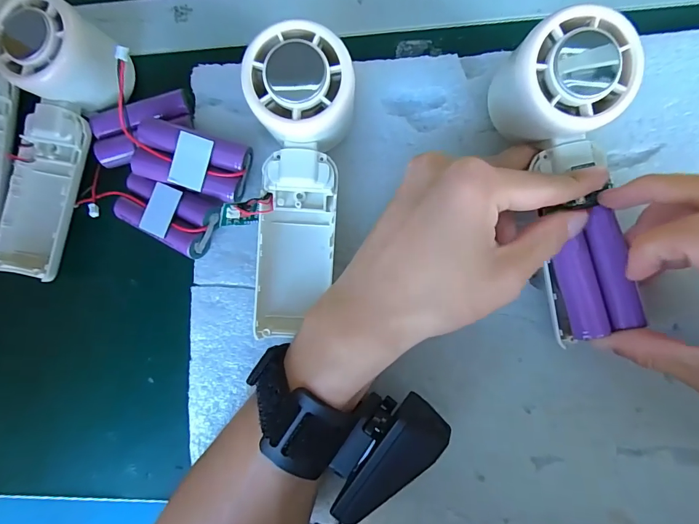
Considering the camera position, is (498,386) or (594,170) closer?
(594,170)

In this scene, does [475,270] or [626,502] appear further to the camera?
[626,502]

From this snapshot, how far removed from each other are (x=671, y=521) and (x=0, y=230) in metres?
0.423

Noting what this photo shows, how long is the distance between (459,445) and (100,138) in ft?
0.979

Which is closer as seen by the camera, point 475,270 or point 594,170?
point 475,270

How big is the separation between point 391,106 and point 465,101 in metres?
0.045

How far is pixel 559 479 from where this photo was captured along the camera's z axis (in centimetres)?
21.8

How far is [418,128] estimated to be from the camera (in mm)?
246

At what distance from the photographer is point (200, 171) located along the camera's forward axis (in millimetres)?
236

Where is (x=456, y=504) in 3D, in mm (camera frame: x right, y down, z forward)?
(61, 137, 224)

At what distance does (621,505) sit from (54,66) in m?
0.400

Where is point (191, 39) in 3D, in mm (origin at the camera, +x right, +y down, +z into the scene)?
(-112, -158, 283)

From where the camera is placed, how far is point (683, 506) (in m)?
0.208

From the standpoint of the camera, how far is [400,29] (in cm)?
26.2

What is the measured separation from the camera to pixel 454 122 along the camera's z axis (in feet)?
0.791

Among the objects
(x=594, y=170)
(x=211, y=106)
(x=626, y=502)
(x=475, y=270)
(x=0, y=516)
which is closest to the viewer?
(x=475, y=270)

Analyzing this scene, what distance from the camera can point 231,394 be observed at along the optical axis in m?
0.245

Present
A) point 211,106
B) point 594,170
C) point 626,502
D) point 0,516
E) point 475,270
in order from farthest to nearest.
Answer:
1. point 0,516
2. point 211,106
3. point 626,502
4. point 594,170
5. point 475,270

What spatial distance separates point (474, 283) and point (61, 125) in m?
0.262

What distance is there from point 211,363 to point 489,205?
18.7cm

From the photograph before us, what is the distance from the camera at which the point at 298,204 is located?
0.227 metres

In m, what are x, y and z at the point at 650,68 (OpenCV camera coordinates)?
(0.174, -0.112, 0.227)

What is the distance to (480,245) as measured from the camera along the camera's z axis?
0.167 metres
